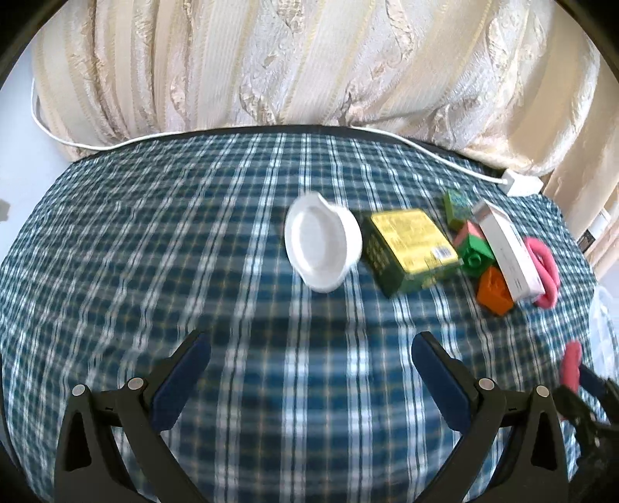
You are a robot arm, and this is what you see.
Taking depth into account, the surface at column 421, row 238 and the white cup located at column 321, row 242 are 79 mm apart.
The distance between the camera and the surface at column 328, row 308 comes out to 163 mm.
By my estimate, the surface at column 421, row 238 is 171 mm from the camera.
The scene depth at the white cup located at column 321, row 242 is 161 mm.
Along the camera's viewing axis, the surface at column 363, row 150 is 325 mm out.
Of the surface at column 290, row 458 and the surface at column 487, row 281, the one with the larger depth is the surface at column 487, row 281.
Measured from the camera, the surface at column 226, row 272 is 177 mm away.
